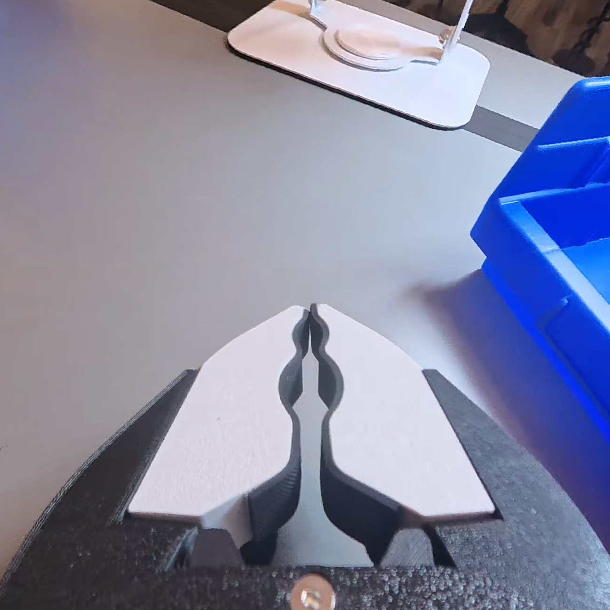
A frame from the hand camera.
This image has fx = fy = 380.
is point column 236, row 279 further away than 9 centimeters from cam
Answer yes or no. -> Yes.
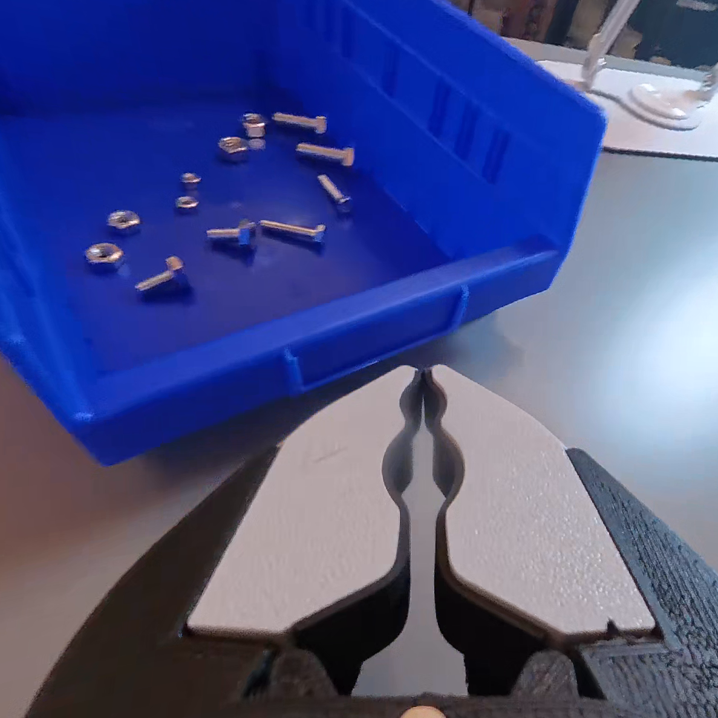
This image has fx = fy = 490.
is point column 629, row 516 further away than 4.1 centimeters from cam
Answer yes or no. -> Yes.
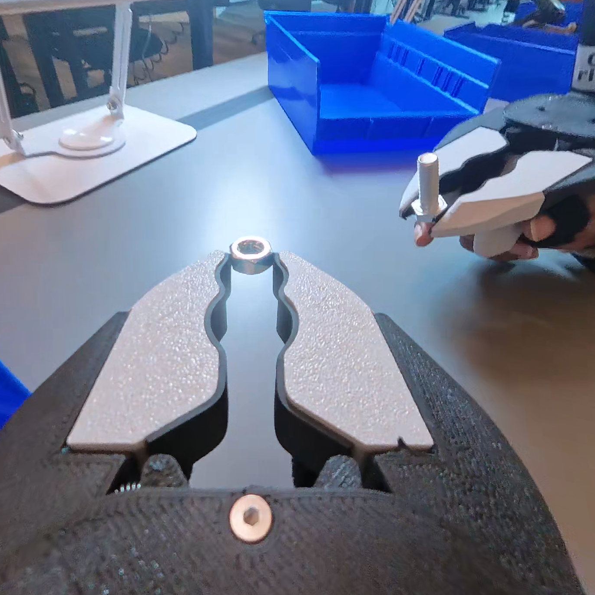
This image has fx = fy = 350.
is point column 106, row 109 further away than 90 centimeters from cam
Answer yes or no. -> No.
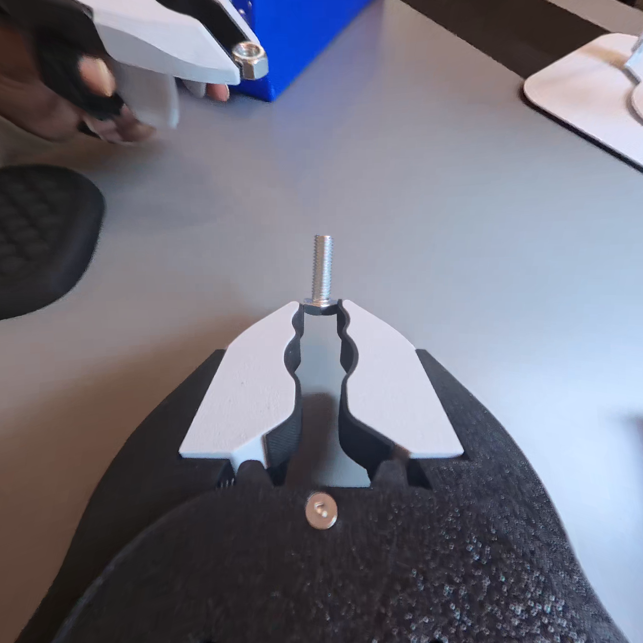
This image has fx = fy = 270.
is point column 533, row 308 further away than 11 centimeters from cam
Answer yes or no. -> Yes.
